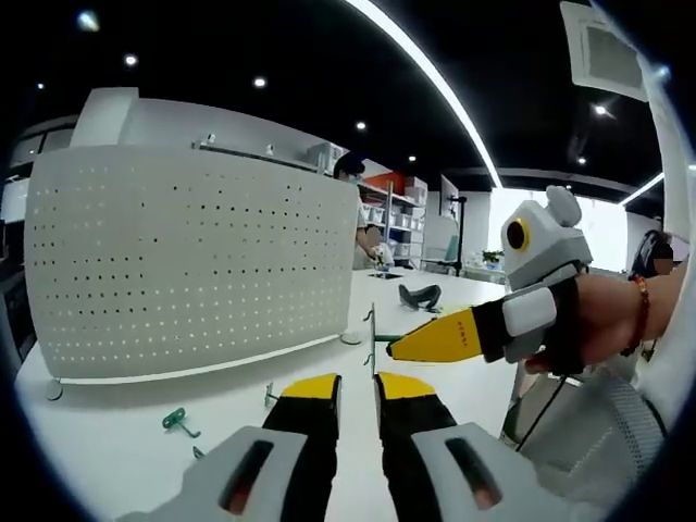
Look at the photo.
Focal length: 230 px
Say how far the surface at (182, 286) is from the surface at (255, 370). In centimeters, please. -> Approximately 19.7 cm
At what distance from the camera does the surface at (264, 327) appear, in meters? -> Approximately 0.406 m
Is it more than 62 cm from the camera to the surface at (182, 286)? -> No
